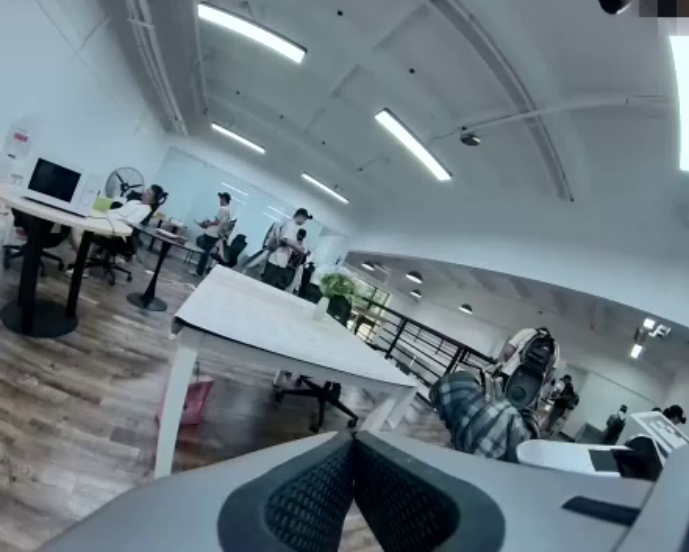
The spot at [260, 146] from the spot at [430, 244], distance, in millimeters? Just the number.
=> 4004
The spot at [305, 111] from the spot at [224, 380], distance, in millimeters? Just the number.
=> 4721
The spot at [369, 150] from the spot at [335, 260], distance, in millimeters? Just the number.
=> 2911
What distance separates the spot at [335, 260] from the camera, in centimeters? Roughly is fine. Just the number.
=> 650
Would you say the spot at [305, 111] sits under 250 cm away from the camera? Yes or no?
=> No
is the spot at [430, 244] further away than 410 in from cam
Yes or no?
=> No
